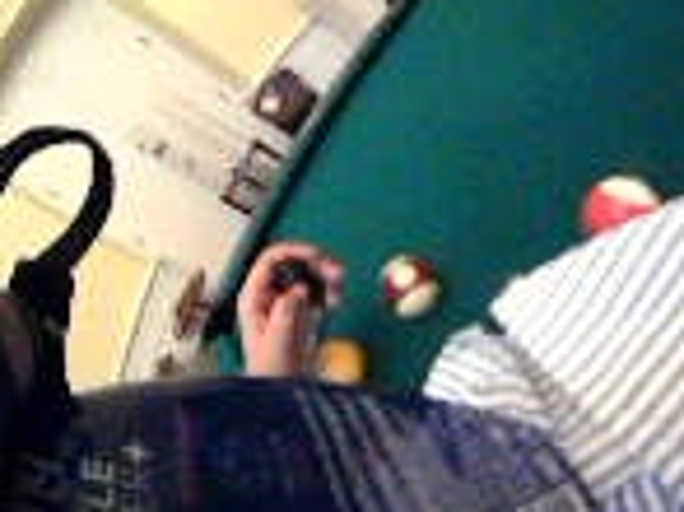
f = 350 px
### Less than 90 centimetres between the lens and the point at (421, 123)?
yes

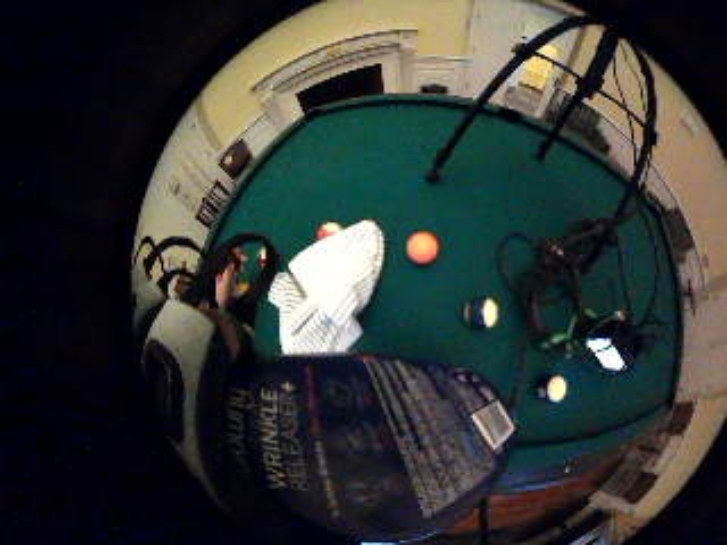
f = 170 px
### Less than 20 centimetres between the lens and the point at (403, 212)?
no

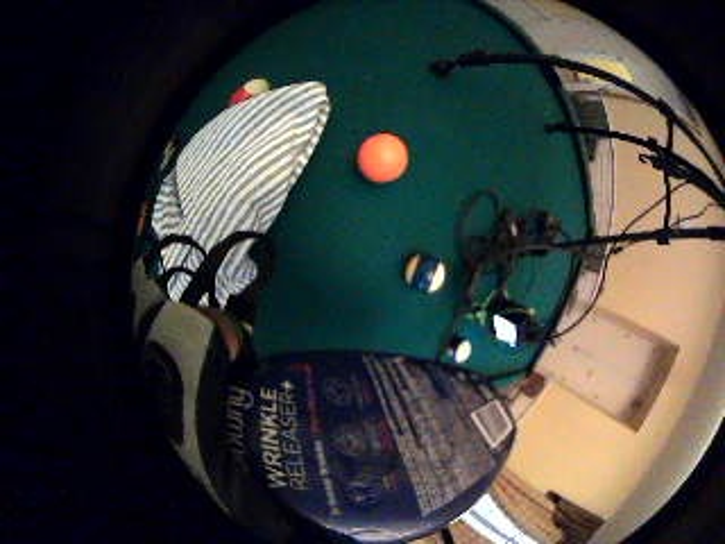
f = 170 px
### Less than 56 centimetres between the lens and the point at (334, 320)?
yes

